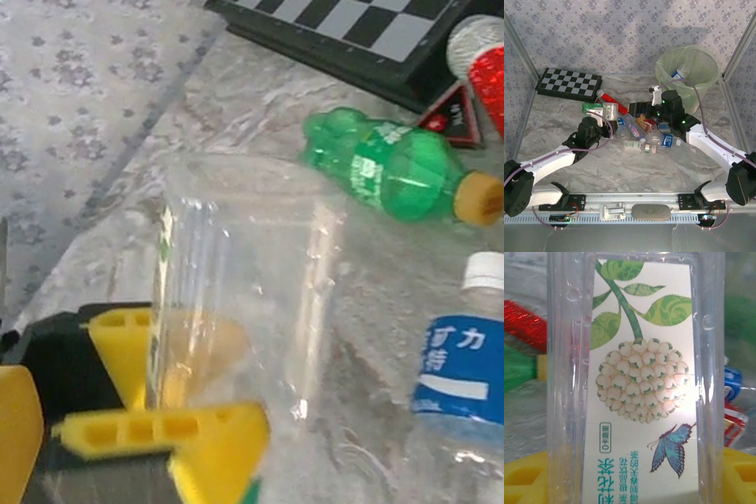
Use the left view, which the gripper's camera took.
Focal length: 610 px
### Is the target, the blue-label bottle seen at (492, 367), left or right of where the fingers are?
Right.

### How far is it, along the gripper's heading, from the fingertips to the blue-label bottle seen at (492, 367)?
140 millimetres.

